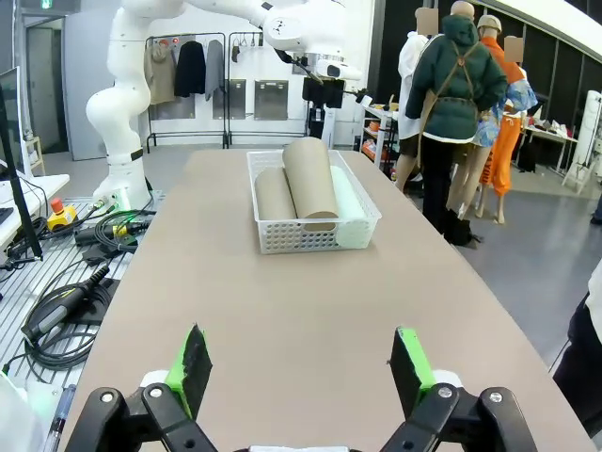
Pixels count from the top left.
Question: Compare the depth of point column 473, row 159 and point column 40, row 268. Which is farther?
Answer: Point column 473, row 159.

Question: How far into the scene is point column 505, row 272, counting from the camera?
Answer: About 2.11 meters.

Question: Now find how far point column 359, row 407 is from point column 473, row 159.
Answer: About 2.22 meters.

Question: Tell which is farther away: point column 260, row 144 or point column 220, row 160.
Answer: Point column 260, row 144.

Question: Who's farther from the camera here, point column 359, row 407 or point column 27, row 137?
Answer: Point column 27, row 137.

